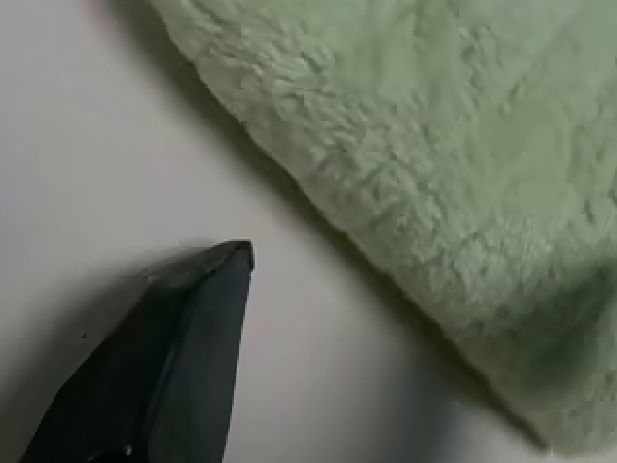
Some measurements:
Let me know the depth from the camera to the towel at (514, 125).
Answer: 5.7 in.
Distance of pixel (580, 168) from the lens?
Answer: 5.9 in.
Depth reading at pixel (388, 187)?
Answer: 5.2 in.
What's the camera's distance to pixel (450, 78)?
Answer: 5.6 in.
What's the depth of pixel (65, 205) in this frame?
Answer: 4.9 in.
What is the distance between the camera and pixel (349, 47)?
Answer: 5.3 in.
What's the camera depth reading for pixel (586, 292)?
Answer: 5.6 in.
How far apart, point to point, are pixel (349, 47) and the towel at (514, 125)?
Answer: 1.5 in.
